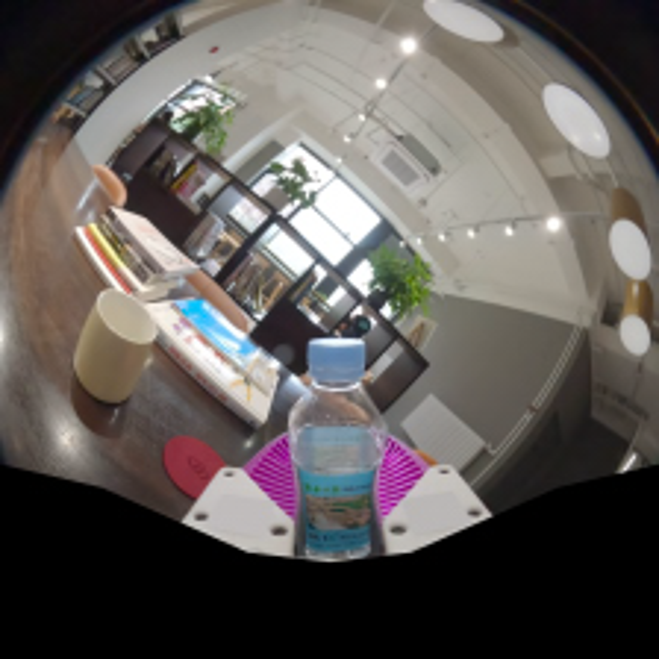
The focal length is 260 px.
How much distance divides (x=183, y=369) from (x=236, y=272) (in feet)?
4.165

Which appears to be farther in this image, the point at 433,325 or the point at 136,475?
the point at 433,325

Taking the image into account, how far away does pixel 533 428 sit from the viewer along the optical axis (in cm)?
201.1

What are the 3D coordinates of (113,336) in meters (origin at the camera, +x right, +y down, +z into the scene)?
(-0.188, 0.007, 0.162)

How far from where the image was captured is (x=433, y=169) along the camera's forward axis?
2795 millimetres

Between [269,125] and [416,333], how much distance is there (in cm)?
584.1

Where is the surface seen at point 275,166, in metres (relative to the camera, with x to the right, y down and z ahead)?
(-0.385, -1.133, 1.506)

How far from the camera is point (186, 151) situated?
4.882 feet

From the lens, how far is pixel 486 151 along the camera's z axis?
248.7cm

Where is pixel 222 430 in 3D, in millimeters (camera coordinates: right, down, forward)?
(-153, 145, 321)

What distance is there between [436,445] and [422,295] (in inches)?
93.75

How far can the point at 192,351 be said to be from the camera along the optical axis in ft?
1.222

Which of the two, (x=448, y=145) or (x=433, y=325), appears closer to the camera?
(x=433, y=325)

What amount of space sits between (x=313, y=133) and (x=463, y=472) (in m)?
7.295

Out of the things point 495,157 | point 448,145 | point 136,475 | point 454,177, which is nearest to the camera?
point 136,475

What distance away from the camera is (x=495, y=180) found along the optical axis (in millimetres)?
2859

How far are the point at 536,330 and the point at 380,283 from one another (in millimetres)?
2860

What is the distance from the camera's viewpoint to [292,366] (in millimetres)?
1653

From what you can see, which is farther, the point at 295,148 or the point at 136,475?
the point at 295,148

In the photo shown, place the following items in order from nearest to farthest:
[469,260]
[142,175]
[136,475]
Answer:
[136,475]
[142,175]
[469,260]

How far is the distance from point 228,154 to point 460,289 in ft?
20.375

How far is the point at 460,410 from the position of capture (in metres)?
3.202

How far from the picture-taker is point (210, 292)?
28.91 inches
